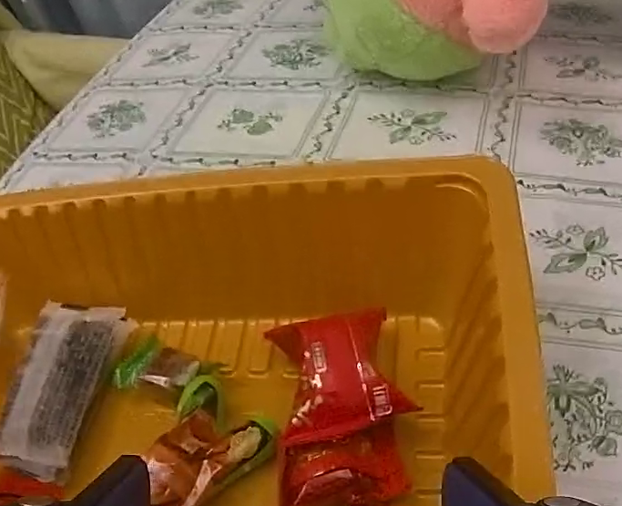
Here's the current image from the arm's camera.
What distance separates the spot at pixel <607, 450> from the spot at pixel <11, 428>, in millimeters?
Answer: 238 millimeters
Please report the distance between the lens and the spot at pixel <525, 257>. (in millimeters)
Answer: 222 millimeters
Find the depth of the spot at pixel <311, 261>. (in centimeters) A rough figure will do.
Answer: 29 centimeters
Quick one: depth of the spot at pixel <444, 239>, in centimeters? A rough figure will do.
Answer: 27 centimeters
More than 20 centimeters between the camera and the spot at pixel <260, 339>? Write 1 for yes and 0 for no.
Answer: 1
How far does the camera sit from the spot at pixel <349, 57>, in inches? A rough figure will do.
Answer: 16 inches
